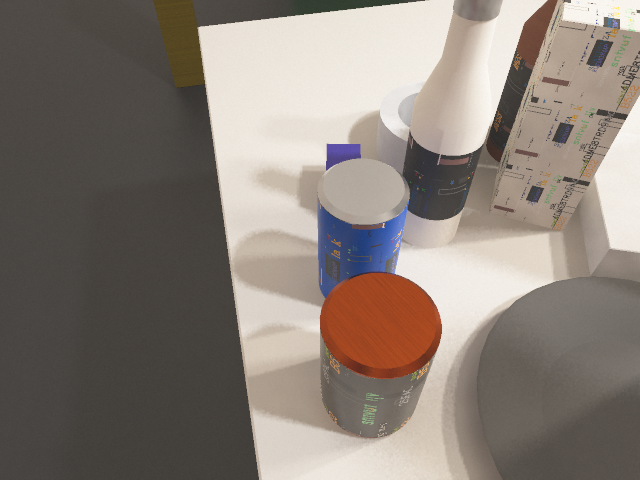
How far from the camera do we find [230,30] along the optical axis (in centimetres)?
73.5

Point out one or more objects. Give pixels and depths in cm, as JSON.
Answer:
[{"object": "can", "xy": [376, 351], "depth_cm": 29.0}]

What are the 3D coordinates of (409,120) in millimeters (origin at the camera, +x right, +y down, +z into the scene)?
(103, -137, 580)

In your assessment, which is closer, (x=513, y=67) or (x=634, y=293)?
(x=634, y=293)

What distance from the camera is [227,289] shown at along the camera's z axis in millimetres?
1178

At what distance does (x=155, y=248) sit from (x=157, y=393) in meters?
0.382

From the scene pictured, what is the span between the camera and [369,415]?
0.330m

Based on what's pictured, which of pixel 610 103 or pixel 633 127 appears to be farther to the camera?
pixel 633 127

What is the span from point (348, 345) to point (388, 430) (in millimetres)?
101

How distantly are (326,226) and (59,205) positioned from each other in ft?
3.985

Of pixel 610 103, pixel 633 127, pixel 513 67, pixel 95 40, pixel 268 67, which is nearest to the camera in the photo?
pixel 610 103

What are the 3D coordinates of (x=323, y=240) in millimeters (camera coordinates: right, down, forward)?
(3, 0, 380)

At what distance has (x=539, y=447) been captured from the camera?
0.355 meters

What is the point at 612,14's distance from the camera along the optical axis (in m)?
0.353

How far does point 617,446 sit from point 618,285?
13.4cm

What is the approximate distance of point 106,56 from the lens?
1.814 m

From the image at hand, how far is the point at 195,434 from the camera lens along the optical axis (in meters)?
0.968

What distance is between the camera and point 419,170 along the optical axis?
0.413 metres
